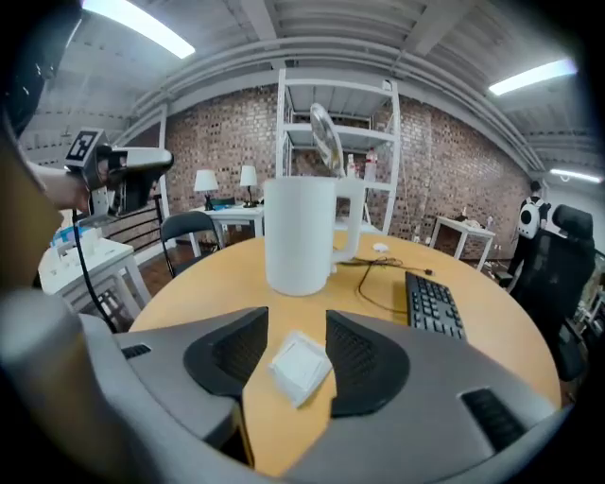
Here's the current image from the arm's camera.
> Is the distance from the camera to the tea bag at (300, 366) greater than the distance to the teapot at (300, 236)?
No
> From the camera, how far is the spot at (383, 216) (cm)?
166.4 cm
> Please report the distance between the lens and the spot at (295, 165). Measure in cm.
156.6 cm
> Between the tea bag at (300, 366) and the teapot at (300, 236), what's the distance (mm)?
182 mm
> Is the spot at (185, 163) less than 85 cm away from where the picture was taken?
No
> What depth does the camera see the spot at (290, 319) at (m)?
0.220 m
